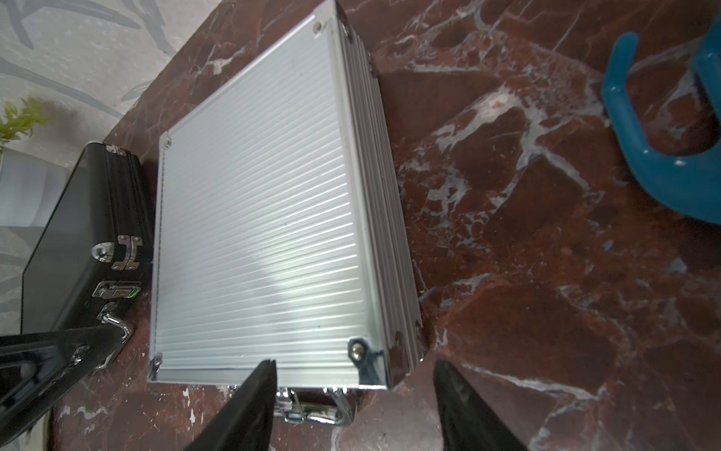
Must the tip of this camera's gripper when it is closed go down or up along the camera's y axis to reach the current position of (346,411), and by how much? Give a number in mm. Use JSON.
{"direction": "down", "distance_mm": 68}

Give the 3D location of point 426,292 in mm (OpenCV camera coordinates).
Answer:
(48, 40, 165)

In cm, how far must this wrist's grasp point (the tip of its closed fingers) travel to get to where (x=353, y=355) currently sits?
2.1

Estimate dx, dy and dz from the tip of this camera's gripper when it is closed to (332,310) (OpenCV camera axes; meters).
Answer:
(-0.011, -0.012, 0.031)

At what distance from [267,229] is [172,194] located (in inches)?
4.85

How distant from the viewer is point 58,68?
428mm

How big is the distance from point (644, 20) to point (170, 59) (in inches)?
23.58

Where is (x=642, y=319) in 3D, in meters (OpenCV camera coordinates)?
(0.133, 0.039, 0.116)

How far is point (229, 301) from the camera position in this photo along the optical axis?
0.165 m

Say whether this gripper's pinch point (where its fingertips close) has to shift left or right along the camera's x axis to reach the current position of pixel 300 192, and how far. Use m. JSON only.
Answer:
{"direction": "left", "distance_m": 0.031}

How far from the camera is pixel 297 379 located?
0.129 meters

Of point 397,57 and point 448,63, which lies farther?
point 397,57

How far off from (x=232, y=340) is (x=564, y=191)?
0.686 ft

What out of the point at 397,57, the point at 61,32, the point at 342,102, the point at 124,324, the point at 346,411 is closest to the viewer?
the point at 342,102

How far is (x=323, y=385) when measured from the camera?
122mm

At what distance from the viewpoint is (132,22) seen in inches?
15.41

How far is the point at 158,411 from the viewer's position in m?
0.293

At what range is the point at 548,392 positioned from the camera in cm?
12.8

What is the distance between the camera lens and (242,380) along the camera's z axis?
0.148 metres

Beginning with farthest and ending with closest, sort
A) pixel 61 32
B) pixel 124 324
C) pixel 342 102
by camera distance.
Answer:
pixel 61 32 → pixel 124 324 → pixel 342 102

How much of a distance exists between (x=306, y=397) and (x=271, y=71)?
225 millimetres

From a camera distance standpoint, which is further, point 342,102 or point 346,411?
point 346,411

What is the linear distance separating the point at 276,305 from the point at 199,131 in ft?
0.516

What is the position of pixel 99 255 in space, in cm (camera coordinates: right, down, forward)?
(-27.9, 2.9, 28.0)

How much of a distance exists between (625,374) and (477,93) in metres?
0.160

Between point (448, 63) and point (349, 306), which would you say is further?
point (448, 63)

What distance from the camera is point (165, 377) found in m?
0.187
